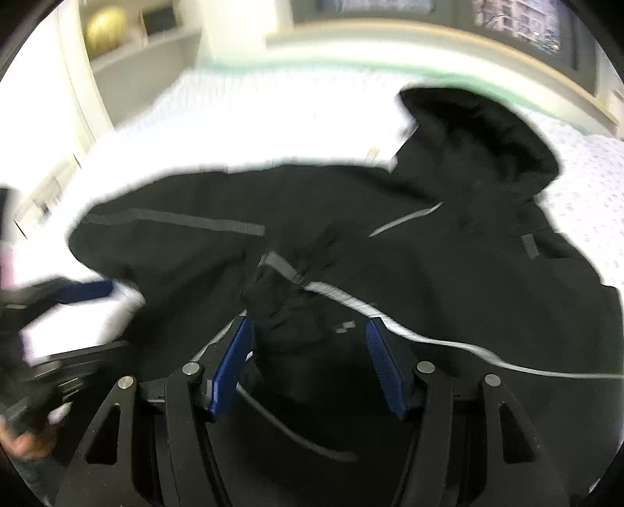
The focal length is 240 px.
Operator: Say the depth of the surface at (x=296, y=96). In metres, please.
Robot: 0.580 m.
Operator: Which is at less depth: the surface at (x=376, y=192) or the surface at (x=466, y=260)?
Robot: The surface at (x=466, y=260).
Operator: Of the surface at (x=346, y=61) and the surface at (x=320, y=126), which lies nearer to the camera?
Robot: The surface at (x=320, y=126).
Operator: What's the camera's distance to the surface at (x=177, y=122), in metres?
Robot: 0.621 m.
Operator: Tell me the distance between the camera and the surface at (x=225, y=392). In metres, please.
Robot: 0.070 m.
Operator: Length of the straight line joining the surface at (x=466, y=260) and the surface at (x=346, y=61), in metres?
Robot: 0.828 m.
